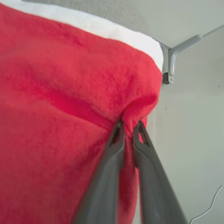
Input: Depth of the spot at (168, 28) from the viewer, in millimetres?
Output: 707 millimetres
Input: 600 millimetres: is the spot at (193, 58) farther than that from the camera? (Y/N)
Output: Y
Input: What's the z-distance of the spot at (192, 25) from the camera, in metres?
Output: 0.676 metres
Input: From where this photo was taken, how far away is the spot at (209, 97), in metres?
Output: 1.086 metres
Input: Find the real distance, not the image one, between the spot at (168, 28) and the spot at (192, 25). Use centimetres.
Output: 11.0 centimetres
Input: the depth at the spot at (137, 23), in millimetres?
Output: 304 millimetres
